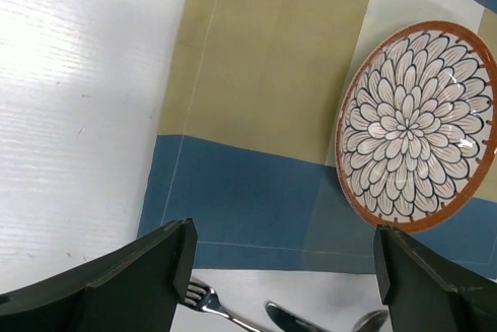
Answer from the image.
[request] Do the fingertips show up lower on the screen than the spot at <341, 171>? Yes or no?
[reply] Yes.
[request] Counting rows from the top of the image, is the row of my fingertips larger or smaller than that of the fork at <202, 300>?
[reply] The row number is smaller for the fingertips.
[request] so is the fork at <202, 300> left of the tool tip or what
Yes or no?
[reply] yes
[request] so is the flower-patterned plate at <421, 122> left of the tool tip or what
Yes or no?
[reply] no
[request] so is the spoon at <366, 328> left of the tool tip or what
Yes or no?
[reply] no
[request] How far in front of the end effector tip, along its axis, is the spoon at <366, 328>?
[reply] Roughly 9.3 cm ahead of the tips.
